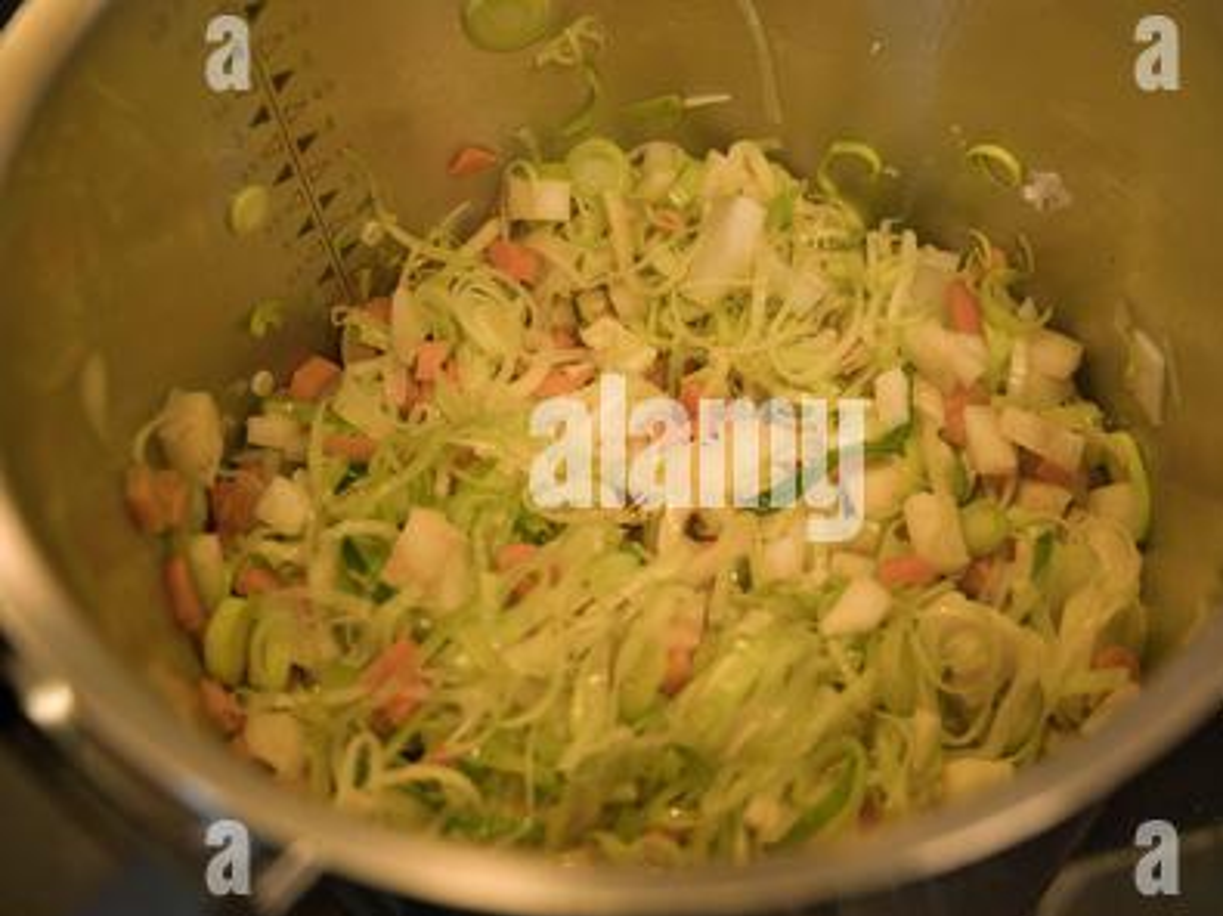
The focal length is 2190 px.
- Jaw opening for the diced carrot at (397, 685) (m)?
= 0.013
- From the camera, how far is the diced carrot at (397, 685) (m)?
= 0.449
